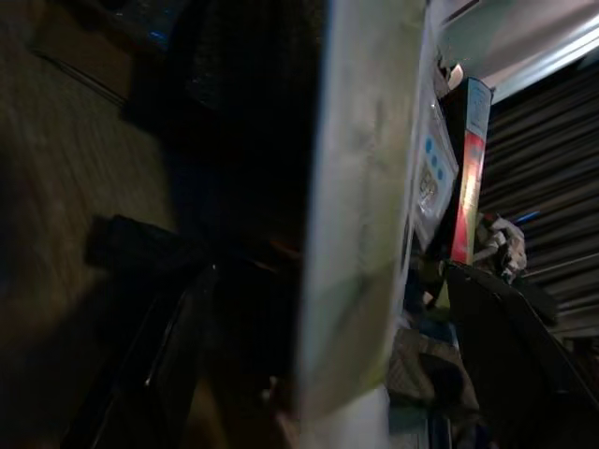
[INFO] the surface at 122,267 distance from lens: 100 mm.
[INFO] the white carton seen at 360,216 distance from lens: 91 mm.
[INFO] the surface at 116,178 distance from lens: 110 mm.
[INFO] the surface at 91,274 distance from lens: 96 mm.
